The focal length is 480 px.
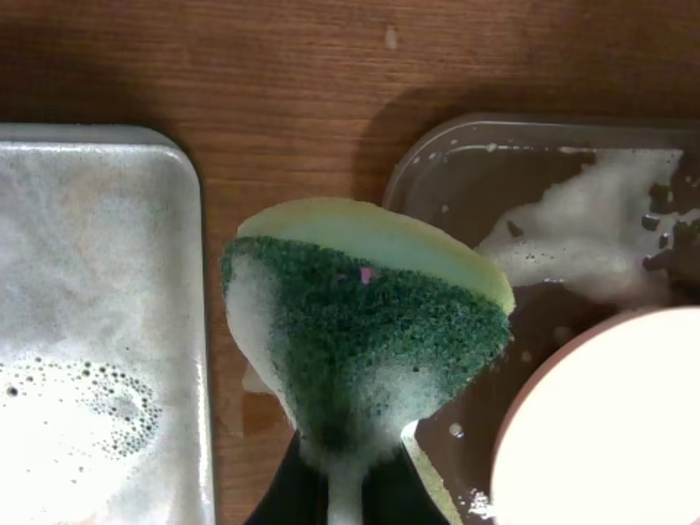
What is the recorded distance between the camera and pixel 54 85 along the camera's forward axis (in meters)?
0.207

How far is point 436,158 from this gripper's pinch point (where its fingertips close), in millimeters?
161

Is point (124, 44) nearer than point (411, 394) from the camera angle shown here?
No

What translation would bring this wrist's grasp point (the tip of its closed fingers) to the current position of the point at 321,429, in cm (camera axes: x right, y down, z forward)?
(-0.4, -0.7, -2.0)

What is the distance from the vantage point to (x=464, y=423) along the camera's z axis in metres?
0.261

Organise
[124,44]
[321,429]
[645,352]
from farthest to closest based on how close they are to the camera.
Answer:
1. [645,352]
2. [124,44]
3. [321,429]

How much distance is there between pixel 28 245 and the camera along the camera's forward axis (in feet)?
0.716

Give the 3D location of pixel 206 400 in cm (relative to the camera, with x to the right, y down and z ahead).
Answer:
(-7.4, 7.1, 24.4)

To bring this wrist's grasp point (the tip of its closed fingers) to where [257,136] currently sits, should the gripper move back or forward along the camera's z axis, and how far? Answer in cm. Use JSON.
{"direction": "forward", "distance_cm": 12.5}

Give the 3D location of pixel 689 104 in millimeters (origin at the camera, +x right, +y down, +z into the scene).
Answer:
(169, -79, 233)

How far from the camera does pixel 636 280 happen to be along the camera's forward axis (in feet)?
0.817

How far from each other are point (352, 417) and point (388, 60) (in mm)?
185

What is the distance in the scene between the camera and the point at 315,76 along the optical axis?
216 millimetres

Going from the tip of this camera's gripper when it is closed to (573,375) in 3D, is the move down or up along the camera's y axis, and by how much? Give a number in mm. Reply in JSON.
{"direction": "down", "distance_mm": 27}

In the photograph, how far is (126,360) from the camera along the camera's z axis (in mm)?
235

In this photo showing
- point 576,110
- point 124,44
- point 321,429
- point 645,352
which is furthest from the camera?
point 645,352

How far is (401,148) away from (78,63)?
149mm

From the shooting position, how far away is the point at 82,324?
22.9 centimetres

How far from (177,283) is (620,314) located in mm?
229

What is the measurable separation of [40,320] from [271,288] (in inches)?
7.98

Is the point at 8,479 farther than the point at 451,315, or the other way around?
the point at 8,479

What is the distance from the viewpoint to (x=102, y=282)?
8.87 inches

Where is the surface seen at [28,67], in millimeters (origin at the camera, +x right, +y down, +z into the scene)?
(-140, -85, 205)

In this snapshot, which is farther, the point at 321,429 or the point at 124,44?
the point at 124,44

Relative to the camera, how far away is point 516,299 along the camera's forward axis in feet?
0.806

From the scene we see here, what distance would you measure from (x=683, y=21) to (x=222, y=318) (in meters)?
0.267

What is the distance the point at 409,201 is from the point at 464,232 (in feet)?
0.106
